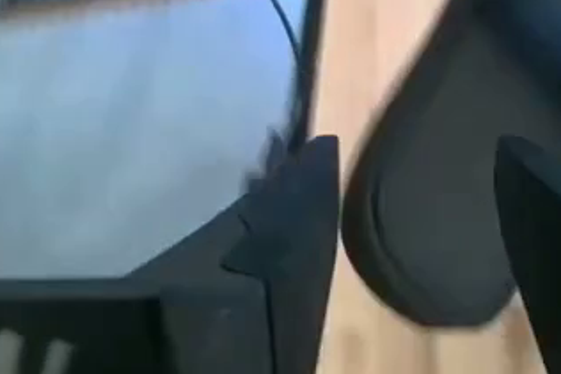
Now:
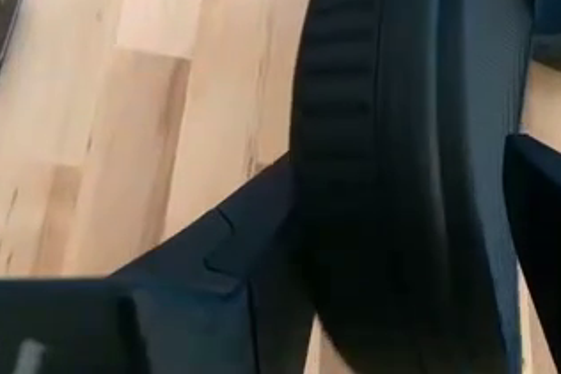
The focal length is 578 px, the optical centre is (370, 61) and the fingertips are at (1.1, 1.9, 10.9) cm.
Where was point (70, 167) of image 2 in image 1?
[354, 333]
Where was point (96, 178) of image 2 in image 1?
[376, 345]
